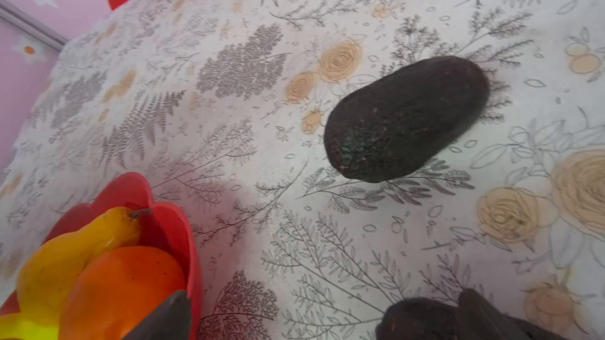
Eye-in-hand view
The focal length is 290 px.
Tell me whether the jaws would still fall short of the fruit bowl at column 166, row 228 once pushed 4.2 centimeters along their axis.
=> Yep.
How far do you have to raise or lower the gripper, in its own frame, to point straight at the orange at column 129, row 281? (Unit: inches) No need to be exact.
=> Down: 3 inches.
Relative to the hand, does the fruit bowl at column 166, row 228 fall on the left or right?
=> Left.
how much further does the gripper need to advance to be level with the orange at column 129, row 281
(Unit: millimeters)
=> About 64 millimeters.
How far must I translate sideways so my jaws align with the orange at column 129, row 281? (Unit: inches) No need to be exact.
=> Left: 5 inches.
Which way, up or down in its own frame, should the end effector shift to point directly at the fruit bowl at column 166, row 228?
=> Down.
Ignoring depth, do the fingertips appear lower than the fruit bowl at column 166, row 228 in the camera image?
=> Yep.
